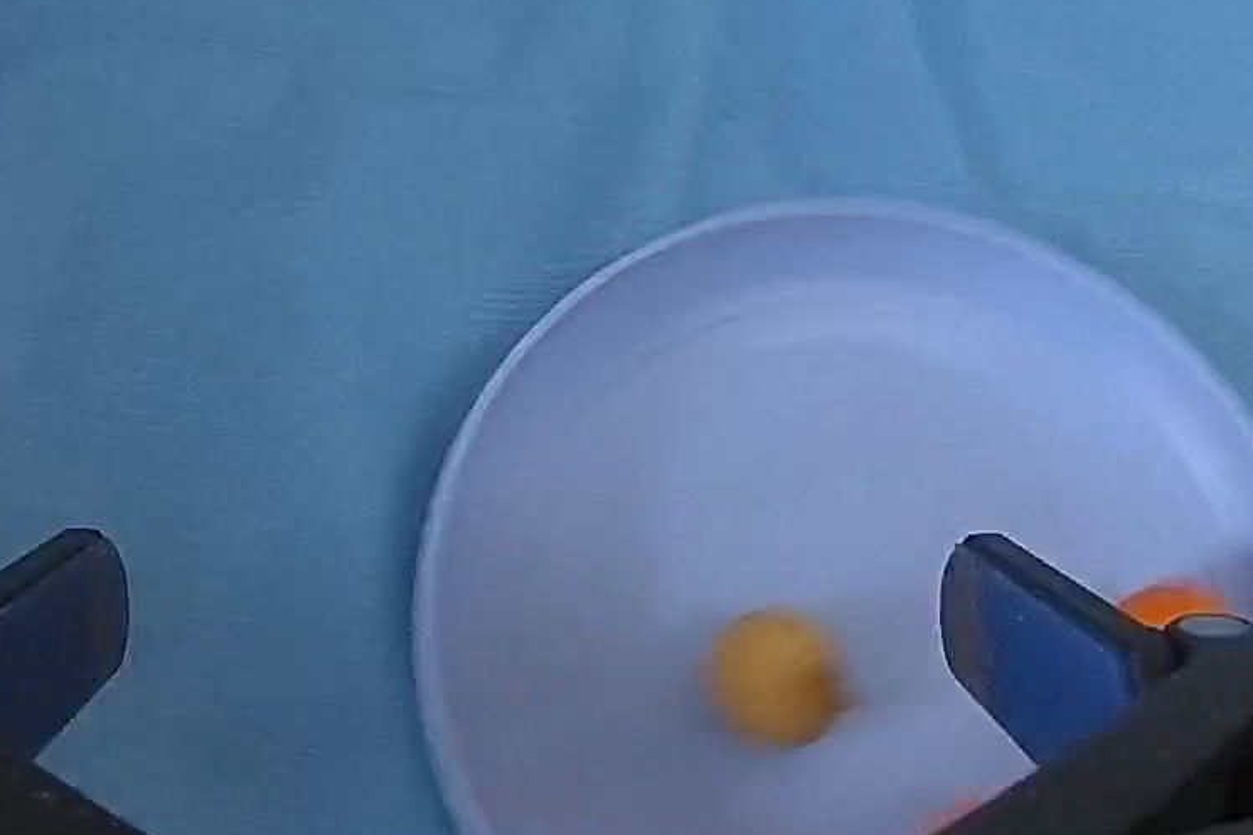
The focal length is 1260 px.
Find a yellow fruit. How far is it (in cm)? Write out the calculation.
Location: (773, 672)
Edges: (711, 690), (841, 668)
Apparent span = √((841 - 711)² + (690 - 668)²) = 132 px
Physical span ≈ 2.5 cm
Distance from the camera = focal length · physical span / apparent span = 1260 · 2.5 / 132 = 23.9 cm
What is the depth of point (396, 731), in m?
0.219
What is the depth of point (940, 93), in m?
0.331
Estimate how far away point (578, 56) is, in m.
0.324
